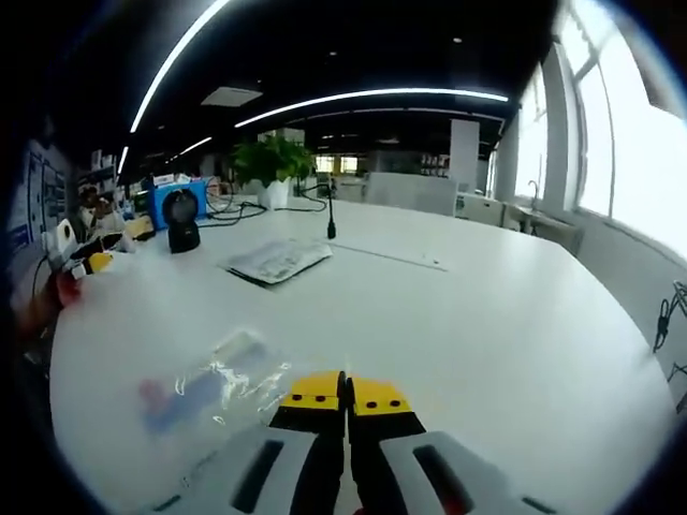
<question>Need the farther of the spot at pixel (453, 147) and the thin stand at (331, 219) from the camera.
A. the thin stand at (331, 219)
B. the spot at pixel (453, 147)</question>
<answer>B</answer>
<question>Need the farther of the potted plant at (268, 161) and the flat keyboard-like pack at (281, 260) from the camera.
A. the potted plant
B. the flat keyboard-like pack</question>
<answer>A</answer>
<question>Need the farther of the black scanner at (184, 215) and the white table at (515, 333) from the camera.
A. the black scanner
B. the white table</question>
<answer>A</answer>
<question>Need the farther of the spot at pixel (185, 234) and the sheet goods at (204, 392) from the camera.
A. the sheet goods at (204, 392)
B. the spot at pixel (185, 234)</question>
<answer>B</answer>
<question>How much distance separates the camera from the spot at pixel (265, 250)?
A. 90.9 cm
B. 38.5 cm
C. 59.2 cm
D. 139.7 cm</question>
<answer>B</answer>
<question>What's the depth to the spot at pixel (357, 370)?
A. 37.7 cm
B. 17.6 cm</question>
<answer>B</answer>
